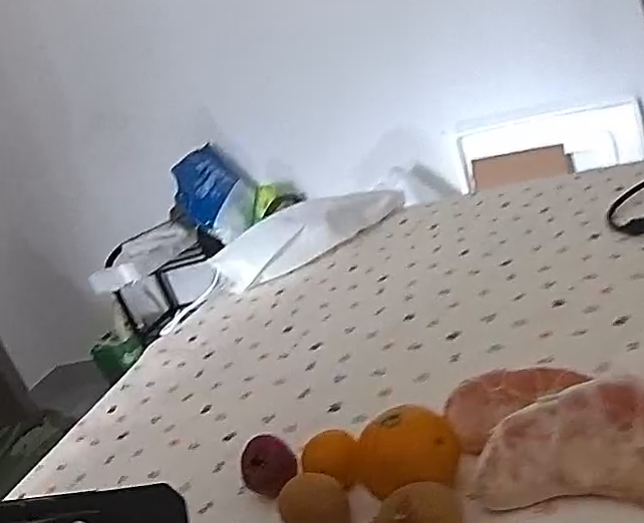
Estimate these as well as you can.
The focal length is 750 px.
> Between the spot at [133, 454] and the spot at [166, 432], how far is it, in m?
0.023 m
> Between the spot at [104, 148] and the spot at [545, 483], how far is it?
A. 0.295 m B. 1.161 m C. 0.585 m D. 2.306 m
D. 2.306 m
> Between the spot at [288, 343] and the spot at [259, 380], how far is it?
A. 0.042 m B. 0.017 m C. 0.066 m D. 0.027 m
A. 0.042 m
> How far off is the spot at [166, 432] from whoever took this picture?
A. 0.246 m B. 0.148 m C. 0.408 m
C. 0.408 m
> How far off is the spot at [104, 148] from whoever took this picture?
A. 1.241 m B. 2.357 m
B. 2.357 m
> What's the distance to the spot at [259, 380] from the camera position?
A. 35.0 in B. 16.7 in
B. 16.7 in
